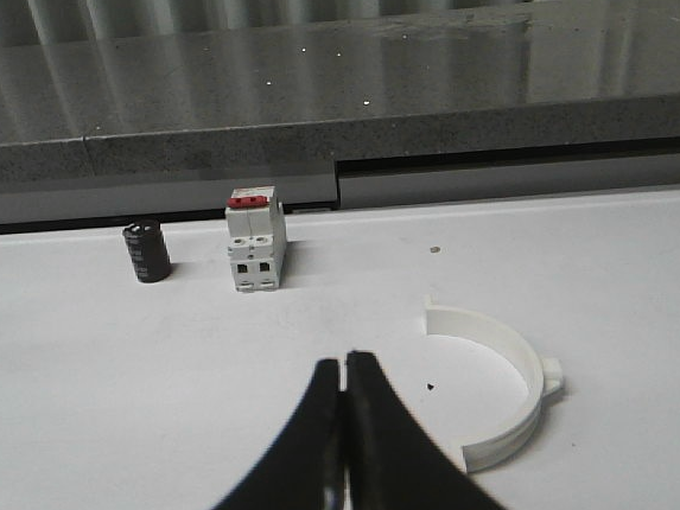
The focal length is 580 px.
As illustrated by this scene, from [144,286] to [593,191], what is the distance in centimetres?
42.8

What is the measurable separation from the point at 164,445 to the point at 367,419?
0.289m

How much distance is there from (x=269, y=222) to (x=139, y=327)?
127mm

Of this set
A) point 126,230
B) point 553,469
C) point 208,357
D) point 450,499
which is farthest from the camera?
point 126,230

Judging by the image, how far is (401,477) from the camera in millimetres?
73

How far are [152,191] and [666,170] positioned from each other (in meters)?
0.496

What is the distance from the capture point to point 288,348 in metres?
0.409

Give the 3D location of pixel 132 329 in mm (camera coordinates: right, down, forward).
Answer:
(-157, 56, 445)

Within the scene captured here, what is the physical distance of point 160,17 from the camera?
0.993m

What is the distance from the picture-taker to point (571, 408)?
0.339 meters

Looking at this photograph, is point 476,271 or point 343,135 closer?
point 476,271

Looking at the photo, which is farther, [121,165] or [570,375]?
[121,165]

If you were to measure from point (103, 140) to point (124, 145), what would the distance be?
0.018m

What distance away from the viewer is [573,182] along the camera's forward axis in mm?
566

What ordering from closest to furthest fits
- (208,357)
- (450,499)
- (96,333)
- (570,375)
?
(450,499)
(570,375)
(208,357)
(96,333)

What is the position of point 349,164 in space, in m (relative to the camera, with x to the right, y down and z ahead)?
(0.009, -0.089, 0.568)

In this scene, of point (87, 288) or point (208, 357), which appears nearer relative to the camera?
point (208, 357)

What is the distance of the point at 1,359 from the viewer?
16.88 inches

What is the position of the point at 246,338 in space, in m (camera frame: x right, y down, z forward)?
(-0.067, 0.060, 0.422)

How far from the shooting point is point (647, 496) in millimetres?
287

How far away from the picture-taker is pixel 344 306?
0.444 meters

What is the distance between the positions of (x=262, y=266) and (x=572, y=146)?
317mm

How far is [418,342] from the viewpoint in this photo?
401mm
